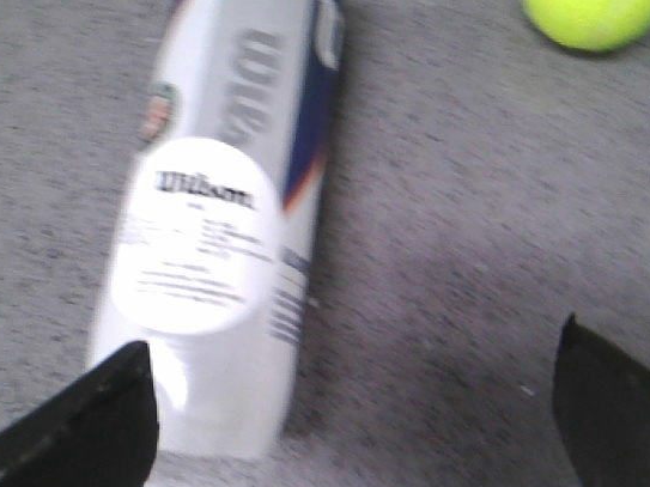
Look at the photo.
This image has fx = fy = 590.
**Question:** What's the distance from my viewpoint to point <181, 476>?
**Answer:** 25.5 cm.

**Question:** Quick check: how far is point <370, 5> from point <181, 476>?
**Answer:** 25.2 cm.

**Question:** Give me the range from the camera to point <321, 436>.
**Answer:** 25.7 cm.

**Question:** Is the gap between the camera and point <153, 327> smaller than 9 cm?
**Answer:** No.

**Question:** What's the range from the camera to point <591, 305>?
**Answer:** 26.6 cm.

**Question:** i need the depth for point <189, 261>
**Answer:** 20.6 cm.

